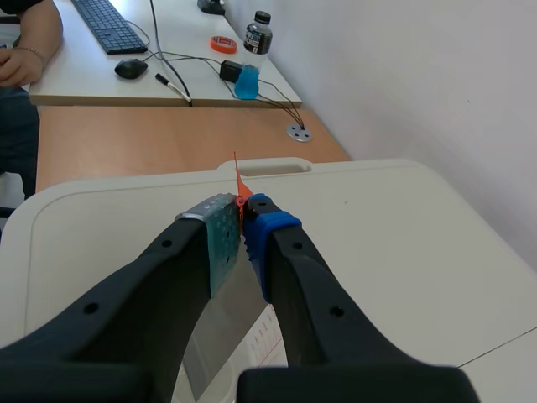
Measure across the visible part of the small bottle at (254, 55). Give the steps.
Actual size ~ 5.5 cm
Opposite edges: (245, 53), (265, 58)
Size in the image = sqrt((265 - 245)**2 + (58 - 53)**2) = 21 px
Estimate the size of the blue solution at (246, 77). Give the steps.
Actual size ~ 9.0 cm
Opposite edges: (246, 99), (247, 65)
Size in the image = sqrt((247 - 246)**2 + (99 - 65)**2) = 34 px
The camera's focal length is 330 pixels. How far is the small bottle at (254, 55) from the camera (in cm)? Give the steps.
Depth = focal length * actual size / size in the image = 330 * 5.5 / 21 = 86.4 cm
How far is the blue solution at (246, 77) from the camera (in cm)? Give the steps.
Depth = focal length * actual size / size in the image = 330 * 9.0 / 34 = 87.4 cm
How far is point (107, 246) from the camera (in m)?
0.281
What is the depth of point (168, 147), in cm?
73.4
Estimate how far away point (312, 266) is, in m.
0.080
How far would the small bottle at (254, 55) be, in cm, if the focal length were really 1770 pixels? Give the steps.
Depth = focal length * actual size / size in the image = 1770 * 5.5 / 21 = 463.6 cm
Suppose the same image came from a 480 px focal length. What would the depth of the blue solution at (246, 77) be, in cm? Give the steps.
Depth = focal length * actual size / size in the image = 480 * 9.0 / 34 = 127.1 cm
